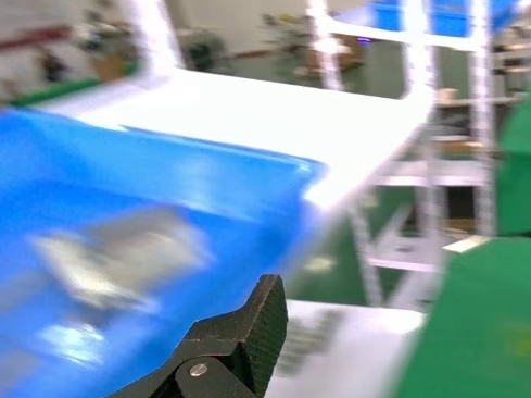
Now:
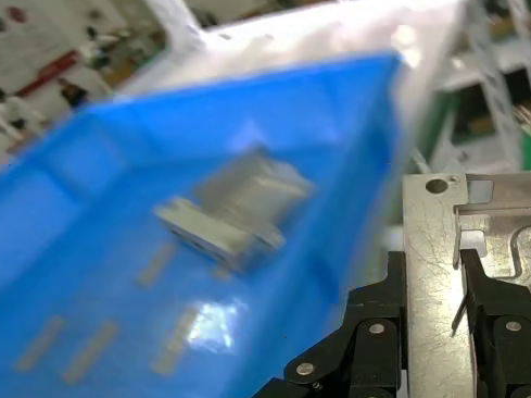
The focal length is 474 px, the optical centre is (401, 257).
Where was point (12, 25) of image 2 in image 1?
out of view
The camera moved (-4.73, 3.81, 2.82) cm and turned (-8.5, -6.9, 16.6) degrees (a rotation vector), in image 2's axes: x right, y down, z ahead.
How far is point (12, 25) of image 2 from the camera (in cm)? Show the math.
In image 1: out of view, so can't triangulate
Estimated depth ≈ 273.5 cm
